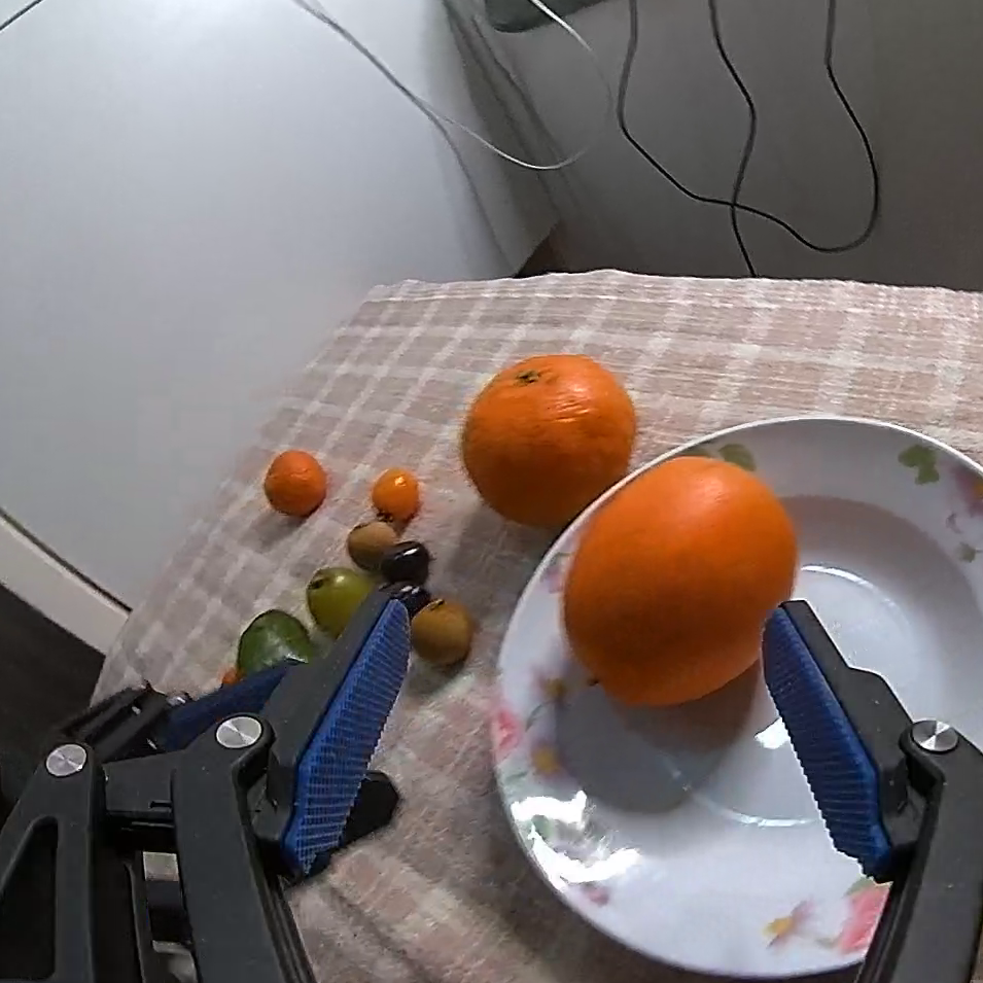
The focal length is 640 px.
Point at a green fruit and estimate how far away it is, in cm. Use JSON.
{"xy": [276, 637], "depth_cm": 25.3}
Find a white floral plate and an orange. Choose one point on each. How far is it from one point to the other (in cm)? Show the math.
White floral plate: pixel (676, 828), depth ≈ 16.4 cm
Orange: pixel (676, 576), depth ≈ 16.0 cm
Offset across the image ≈ 8.1 cm
Depth offset = 16.4 - 16.0 = 0.4 cm
Total distance = sqrt(offset across the image^2 + depth offset^2) = sqrt(8.1^2 + 0.4^2) = 8.1 cm
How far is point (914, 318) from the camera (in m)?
0.267
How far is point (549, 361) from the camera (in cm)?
26.2
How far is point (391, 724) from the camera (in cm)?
23.7
